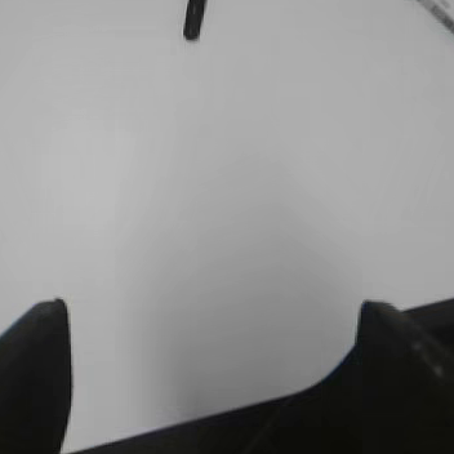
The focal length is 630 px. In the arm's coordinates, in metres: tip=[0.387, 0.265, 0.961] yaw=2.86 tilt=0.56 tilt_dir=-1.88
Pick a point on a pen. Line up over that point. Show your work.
Pen: pixel (195, 16)
Where the gripper would land: (196, 324)
Offset right in the picture ≈ -0.002 m
Offset up in the picture ≈ 0.158 m
Picture right, in the arm's axes = (cos(yaw), sin(yaw)) = (cos(2.86), sin(2.86)) = (-0.961, 0.278)
Picture up, in the arm's axes = (-sin(yaw), cos(yaw)) = (-0.278, -0.961)
Move = offset right × picture right + offset up × picture up = -0.002 × (-0.961, 0.278) + 0.158 × (-0.278, -0.961) = (-0.042, -0.152) m
Goal = tip + move = (0.387, 0.265) + (-0.042, -0.152) = (0.345, 0.113) m
Distance to move = √((-0.042)² + (-0.152)²) = 0.158 m
Lined up to begin with (within 0.02 m)? 0.158 ≥ 0.02, so no
